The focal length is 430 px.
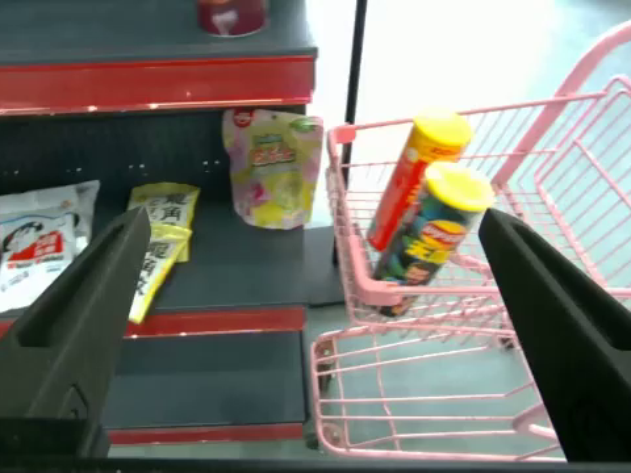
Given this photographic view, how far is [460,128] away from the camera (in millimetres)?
510

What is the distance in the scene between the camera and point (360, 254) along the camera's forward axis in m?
0.486

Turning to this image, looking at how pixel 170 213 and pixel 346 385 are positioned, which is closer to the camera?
pixel 170 213

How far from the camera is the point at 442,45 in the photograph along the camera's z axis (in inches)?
101.92

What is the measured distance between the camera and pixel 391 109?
2111 mm

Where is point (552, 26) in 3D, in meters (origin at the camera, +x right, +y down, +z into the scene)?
(1.470, -1.309, 2.819)

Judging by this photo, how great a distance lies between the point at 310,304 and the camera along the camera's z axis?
4.210 feet

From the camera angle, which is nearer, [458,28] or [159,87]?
[159,87]

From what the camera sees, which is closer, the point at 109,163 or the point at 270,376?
the point at 109,163

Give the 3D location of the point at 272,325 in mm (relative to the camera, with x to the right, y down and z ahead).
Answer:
(-72, 146, 704)

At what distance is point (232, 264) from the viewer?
0.733 m

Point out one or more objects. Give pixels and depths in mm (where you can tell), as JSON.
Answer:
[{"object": "dark can", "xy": [433, 230], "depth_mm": 458}, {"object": "cart", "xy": [597, 263]}, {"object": "red can", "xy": [413, 178]}, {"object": "pale green pouch", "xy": [272, 164], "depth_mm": 730}]

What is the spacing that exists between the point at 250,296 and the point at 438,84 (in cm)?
195.9

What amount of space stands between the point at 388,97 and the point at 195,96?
194.0 cm

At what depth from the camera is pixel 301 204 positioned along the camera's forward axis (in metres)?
0.765

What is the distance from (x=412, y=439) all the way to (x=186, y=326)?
2.219 feet

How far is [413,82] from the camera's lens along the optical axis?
2.295m

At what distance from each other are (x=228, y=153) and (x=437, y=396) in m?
0.822
